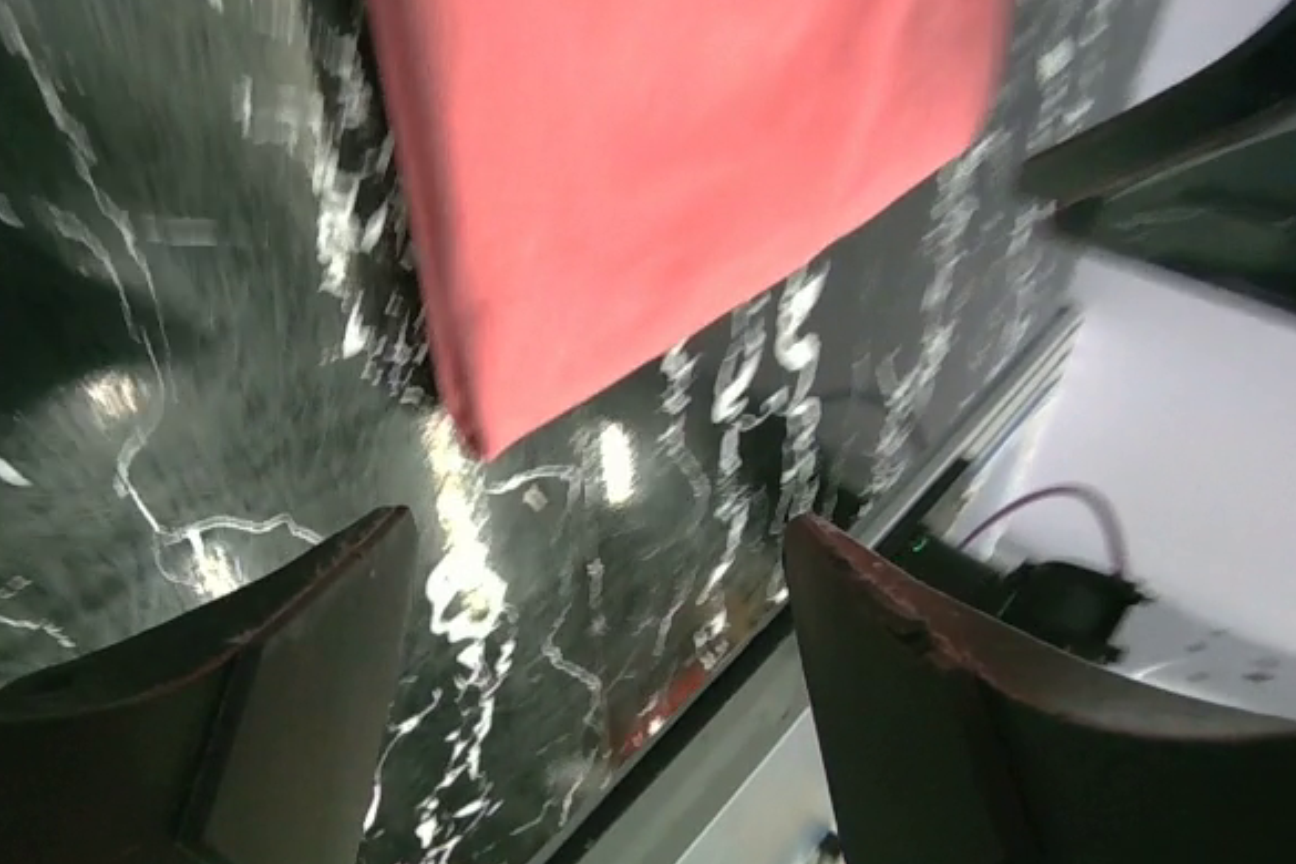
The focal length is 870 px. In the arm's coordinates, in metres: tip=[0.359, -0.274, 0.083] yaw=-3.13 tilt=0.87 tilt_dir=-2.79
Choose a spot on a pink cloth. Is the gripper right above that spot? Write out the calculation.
Pink cloth: at (659, 87)
Going straight down, the gripper lands at: (354, 381)
Offset right in the image ≈ 0.080 m
Offset up in the image ≈ 0.051 m
Image right, in the arm's axes = (cos(yaw), sin(yaw)) = (cos(-3.13), sin(-3.13)) = (-1.000, -0.012)
Image up, in the arm's axes = (-sin(yaw), cos(yaw)) = (0.012, -1.000)
Move = offset right × image right + offset up × image up = 0.080 × (-1.000, -0.012) + 0.051 × (0.012, -1.000) = (-0.079, -0.052) m
New position = tip + move = (0.359, -0.274) + (-0.079, -0.052) = (0.280, -0.326) m
Distance to move = √((-0.079)² + (-0.052)²) = 0.095 m
Lined up (within 0.02 m)? 0.095 ≥ 0.02, so no
